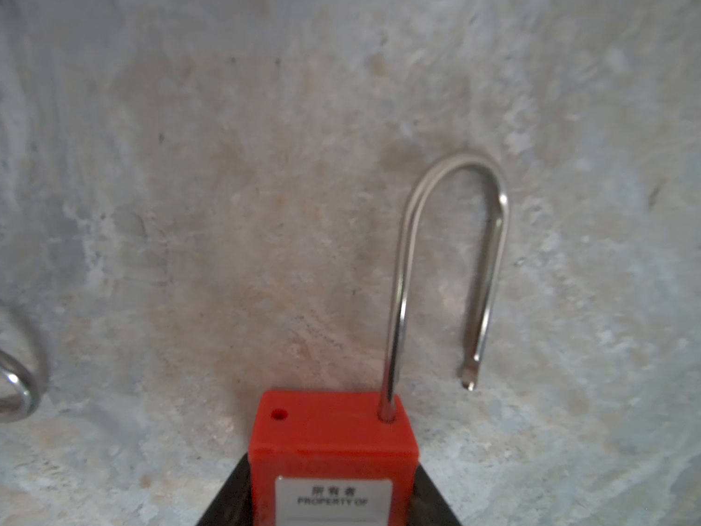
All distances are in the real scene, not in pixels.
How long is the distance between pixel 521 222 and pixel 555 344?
1.44 inches

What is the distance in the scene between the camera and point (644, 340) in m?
0.098

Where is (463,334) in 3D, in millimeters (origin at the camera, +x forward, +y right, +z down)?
(89, 31, 19)

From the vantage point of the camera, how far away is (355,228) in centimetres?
7.7

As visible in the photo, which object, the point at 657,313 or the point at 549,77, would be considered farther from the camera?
the point at 657,313

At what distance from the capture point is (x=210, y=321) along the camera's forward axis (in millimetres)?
78

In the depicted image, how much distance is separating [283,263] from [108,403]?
0.206 ft

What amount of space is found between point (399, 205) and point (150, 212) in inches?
2.29

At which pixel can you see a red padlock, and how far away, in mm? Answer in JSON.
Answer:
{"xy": [333, 439], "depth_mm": 69}

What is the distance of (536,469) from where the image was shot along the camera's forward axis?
0.106 m

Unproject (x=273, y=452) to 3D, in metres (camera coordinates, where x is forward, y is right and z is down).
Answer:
(0.065, -0.017, 0.039)

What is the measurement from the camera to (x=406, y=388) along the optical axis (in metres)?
0.091

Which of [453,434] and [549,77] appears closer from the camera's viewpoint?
[549,77]

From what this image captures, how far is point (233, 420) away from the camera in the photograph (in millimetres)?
86

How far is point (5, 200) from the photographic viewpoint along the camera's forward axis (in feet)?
0.210

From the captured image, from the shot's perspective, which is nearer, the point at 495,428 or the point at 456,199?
the point at 456,199

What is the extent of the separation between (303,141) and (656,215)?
0.089 meters

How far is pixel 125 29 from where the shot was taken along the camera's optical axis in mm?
61
